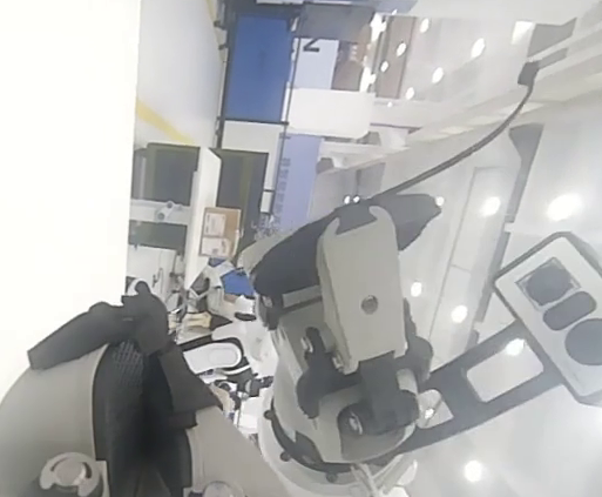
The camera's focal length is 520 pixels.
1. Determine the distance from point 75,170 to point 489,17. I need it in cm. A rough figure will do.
563 centimeters.
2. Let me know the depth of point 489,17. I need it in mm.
5631 millimeters.
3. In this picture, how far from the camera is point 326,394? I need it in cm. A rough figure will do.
19 centimeters.
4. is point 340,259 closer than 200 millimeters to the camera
Yes.
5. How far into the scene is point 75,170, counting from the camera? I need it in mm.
540 millimeters.
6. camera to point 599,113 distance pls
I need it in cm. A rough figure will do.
601 centimeters.
